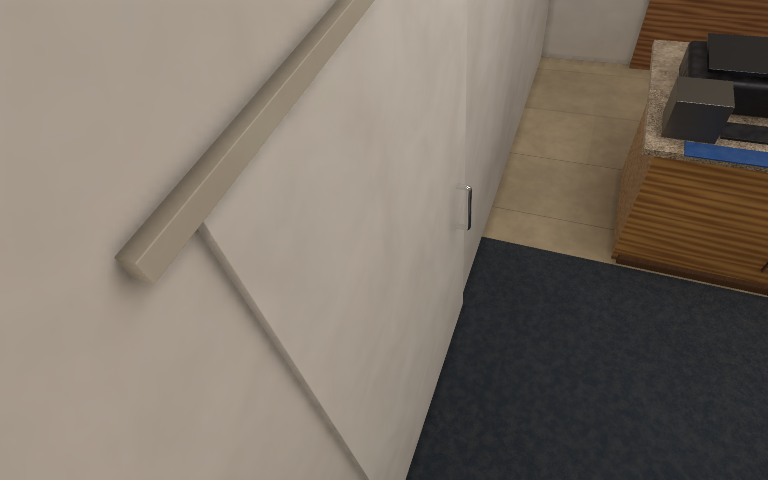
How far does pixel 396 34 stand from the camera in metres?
1.028

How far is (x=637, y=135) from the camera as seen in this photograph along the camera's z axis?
3138 mm

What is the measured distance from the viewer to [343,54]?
82.5 cm

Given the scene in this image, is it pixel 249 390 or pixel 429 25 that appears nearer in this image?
pixel 249 390

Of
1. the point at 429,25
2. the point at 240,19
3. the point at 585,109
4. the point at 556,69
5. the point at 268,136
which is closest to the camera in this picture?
the point at 240,19

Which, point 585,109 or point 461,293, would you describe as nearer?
point 461,293

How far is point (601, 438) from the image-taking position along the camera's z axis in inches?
94.17

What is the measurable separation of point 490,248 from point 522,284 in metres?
0.341

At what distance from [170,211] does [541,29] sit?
4229 millimetres

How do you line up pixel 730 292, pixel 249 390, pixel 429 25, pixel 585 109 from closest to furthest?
pixel 249 390 → pixel 429 25 → pixel 730 292 → pixel 585 109

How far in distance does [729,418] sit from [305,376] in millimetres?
2440

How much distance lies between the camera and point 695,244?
2711 millimetres

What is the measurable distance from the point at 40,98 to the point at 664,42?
3.267m

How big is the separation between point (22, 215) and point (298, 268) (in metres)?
0.471

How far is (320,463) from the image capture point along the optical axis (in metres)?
1.224

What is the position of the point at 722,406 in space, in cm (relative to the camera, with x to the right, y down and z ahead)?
(172.6, 84.9, 241.6)

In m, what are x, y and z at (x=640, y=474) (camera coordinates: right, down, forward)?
(1.231, 1.125, 2.273)

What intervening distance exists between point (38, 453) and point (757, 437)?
294.0 centimetres

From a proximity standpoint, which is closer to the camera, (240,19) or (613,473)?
(240,19)

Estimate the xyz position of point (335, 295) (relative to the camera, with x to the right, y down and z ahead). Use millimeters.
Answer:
(-105, 120, 1024)

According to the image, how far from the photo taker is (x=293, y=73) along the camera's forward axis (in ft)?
2.225

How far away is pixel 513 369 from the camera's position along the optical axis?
2.668 meters

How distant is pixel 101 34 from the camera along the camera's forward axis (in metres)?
0.432
